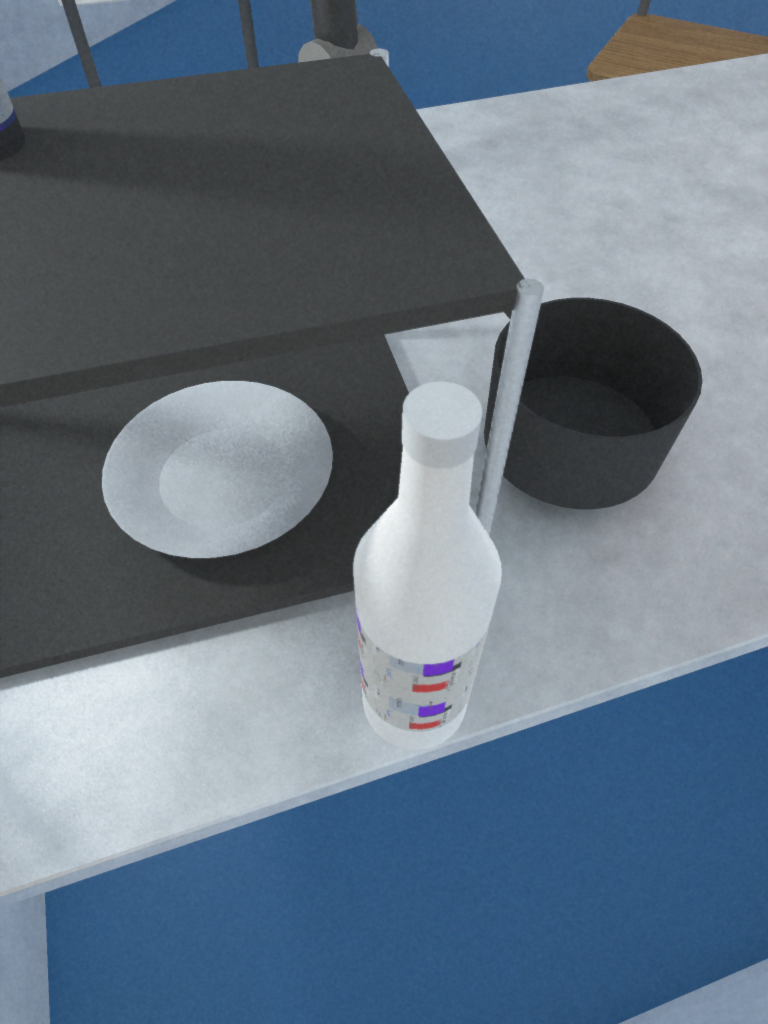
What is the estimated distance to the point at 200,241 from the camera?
378 millimetres

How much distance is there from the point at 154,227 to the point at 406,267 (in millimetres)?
145

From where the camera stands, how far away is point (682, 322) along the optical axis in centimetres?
74.9

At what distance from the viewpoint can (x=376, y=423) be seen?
0.646 metres

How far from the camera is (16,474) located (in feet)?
2.006

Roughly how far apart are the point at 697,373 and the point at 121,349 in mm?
452

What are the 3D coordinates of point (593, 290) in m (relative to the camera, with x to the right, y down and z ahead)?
(0.236, -0.250, 0.781)

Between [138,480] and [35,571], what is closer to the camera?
[35,571]

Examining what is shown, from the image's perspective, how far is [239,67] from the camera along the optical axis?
2768 mm

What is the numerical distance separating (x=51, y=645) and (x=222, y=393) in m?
0.263

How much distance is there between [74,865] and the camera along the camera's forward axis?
0.443m

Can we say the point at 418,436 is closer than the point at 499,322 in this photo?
Yes

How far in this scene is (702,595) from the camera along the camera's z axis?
55.6cm

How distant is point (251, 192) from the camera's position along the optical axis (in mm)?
407

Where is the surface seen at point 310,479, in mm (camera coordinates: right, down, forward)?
(-62, -28, 588)

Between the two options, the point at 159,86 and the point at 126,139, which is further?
the point at 159,86

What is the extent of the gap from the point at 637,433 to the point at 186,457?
41.6 cm
